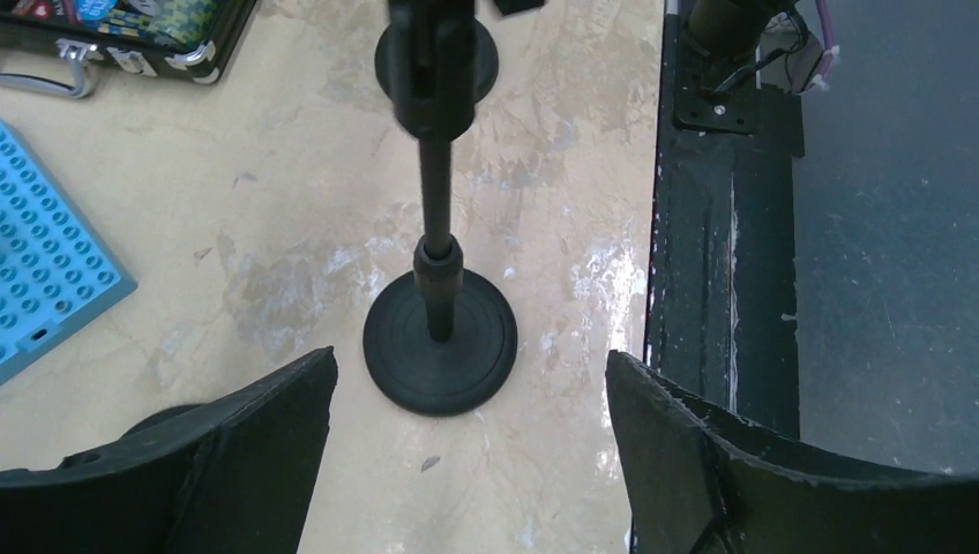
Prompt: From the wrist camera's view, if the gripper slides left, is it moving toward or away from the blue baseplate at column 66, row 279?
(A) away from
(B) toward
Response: B

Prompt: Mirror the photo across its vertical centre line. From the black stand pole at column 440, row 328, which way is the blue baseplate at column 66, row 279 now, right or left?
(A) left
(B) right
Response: B

